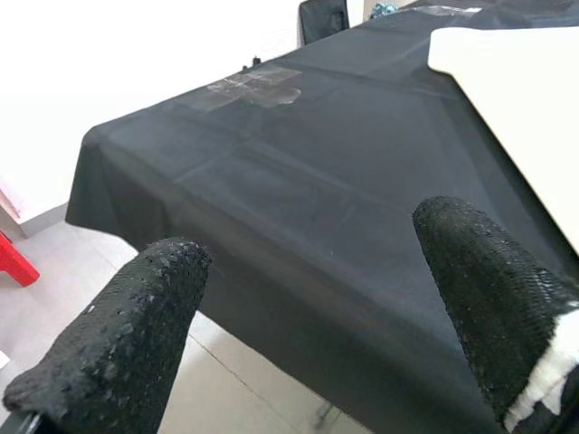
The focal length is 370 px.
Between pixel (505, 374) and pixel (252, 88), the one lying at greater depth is pixel (252, 88).
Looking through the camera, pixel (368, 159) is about 30 cm away.
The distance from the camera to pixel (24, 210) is 114 cm.
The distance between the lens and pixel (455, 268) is 8 cm.
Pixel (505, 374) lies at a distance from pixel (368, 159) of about 24 cm.
